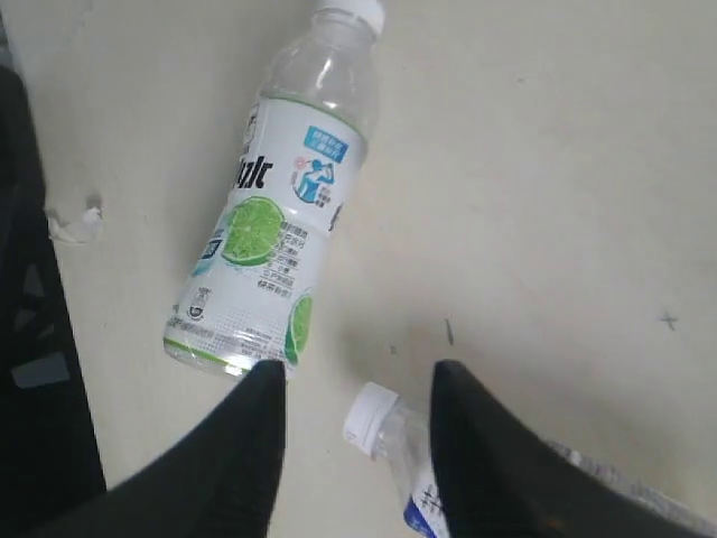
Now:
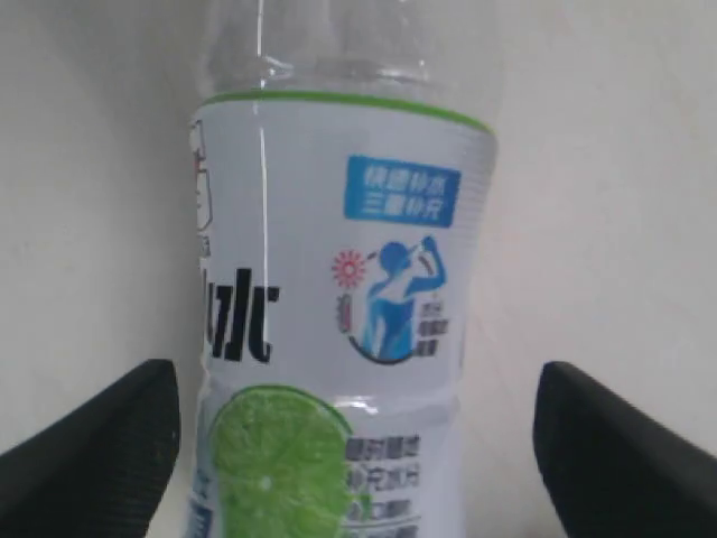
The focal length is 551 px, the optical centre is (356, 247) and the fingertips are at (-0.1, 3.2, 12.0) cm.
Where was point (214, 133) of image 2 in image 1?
[263, 108]
